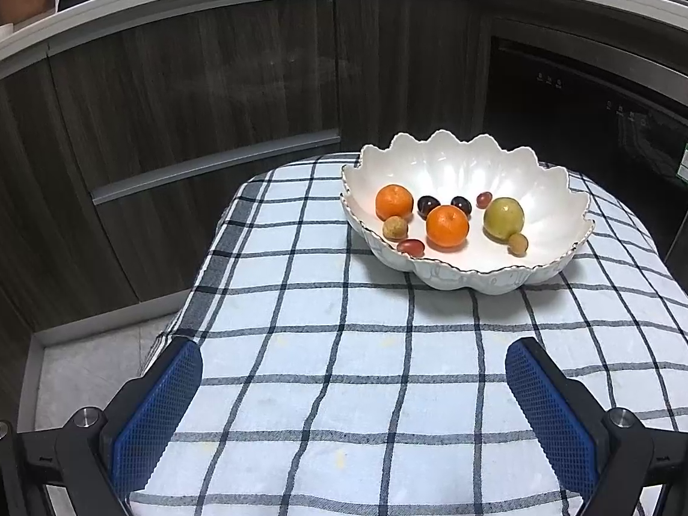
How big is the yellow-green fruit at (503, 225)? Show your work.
Real span ≈ 5.0 cm
Edge pixels: (503, 197), (503, 242)
Span in the image = 242 - 197 = 45 px
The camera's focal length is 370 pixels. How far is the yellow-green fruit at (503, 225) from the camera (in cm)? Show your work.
Distance = focal length × real span / span in the image = 370 × 5.0 / 45 = 41.1 cm
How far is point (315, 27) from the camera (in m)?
0.672
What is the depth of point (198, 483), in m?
0.198
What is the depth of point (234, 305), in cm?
34.0
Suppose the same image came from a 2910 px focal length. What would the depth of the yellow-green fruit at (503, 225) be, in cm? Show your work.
Distance = focal length × real span / span in the image = 2910 × 5.0 / 45 = 323.3 cm
